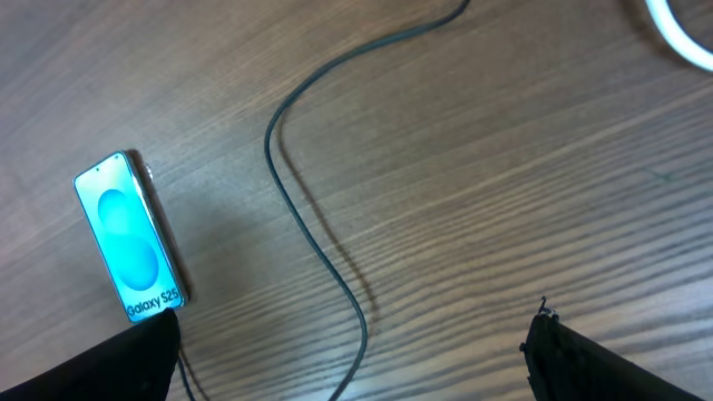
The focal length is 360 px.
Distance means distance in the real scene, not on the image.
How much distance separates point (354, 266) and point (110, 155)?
233 mm

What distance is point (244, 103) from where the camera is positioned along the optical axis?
0.932ft

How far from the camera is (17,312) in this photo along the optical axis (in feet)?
1.225

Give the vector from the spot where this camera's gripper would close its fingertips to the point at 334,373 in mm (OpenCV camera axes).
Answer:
(-14, 102, 189)

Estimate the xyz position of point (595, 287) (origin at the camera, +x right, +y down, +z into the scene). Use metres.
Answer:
(0.156, 0.057, 0.230)

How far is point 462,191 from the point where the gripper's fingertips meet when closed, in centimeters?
17.3

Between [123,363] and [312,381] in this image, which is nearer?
[123,363]

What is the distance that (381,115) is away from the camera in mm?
256

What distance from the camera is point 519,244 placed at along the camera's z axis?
0.239m

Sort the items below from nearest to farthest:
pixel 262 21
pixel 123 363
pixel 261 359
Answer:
pixel 123 363, pixel 262 21, pixel 261 359

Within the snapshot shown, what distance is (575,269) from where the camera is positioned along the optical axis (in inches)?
9.13

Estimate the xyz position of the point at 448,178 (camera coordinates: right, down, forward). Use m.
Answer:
(0.065, -0.014, 0.248)

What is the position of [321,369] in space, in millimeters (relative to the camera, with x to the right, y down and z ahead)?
(-25, 135, 286)

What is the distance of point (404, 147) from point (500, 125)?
6.4 centimetres

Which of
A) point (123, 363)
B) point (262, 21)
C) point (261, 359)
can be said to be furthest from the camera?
point (261, 359)

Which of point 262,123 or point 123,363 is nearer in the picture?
point 123,363

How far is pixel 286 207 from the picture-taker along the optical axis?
0.282 meters

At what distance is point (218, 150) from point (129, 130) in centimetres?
9.3

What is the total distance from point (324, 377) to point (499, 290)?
15.1 cm

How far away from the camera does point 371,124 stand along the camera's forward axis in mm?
259

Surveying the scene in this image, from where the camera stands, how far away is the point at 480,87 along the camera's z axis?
237 millimetres

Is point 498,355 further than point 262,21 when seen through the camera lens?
No

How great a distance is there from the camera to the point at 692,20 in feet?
0.672

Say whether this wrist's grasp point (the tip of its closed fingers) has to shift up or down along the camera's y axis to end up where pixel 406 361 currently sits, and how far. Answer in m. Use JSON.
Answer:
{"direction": "down", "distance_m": 0.085}

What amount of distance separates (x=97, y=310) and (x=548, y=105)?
421 millimetres

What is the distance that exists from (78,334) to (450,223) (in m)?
0.373

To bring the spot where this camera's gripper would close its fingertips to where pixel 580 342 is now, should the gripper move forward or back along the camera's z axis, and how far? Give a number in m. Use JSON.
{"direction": "back", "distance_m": 0.019}
